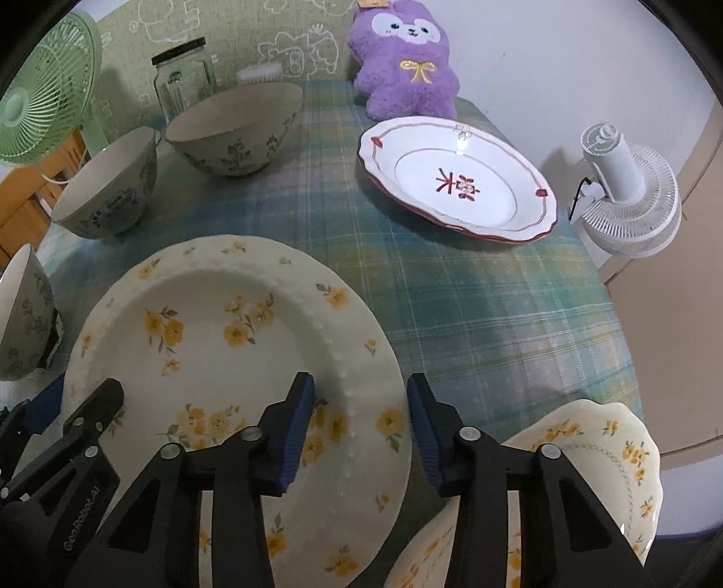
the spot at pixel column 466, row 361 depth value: 151 millimetres
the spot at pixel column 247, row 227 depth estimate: 191 millimetres
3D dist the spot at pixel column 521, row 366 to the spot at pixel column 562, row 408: 53 millimetres
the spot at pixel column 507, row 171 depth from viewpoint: 222 millimetres
